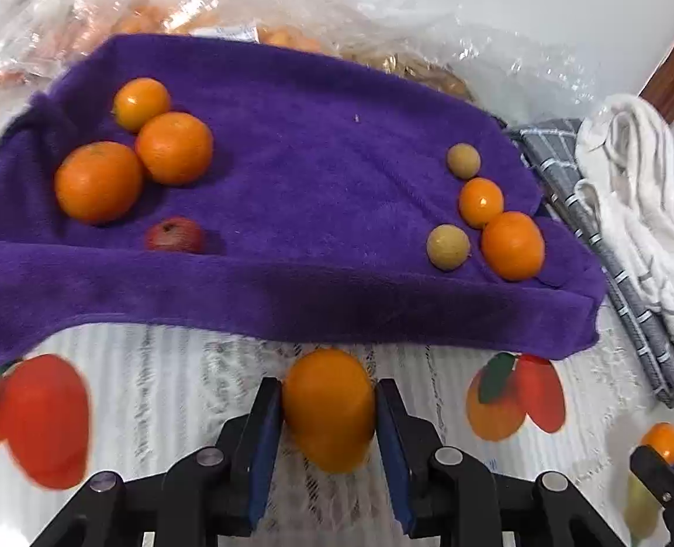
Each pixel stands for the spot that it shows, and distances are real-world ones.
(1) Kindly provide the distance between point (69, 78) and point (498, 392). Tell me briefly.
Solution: ~0.301 m
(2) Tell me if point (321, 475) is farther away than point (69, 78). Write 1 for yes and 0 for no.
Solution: 0
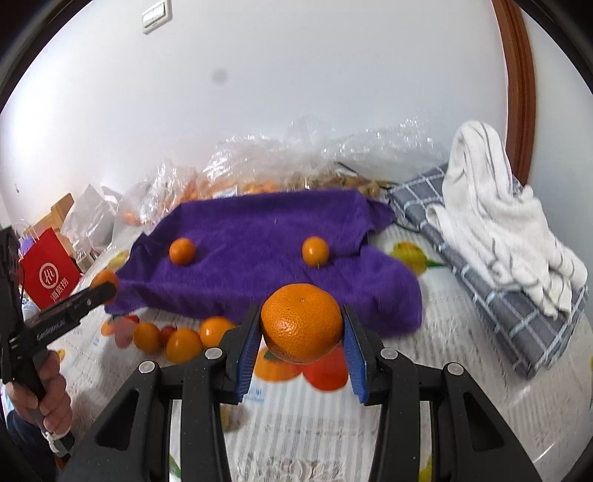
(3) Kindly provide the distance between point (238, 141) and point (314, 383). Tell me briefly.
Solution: ~0.412 m
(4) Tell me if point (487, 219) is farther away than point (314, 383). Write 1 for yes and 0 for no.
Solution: 1
